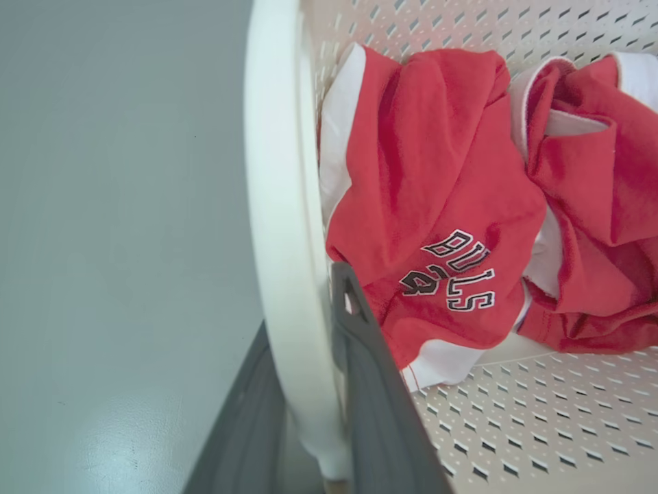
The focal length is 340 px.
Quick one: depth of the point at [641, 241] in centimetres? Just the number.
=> 16.9
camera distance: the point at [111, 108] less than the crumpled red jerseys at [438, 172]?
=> No.
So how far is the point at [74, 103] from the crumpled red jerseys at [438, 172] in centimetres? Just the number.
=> 24.2
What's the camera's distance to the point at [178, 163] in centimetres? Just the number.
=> 22.8
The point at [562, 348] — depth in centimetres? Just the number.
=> 20.9
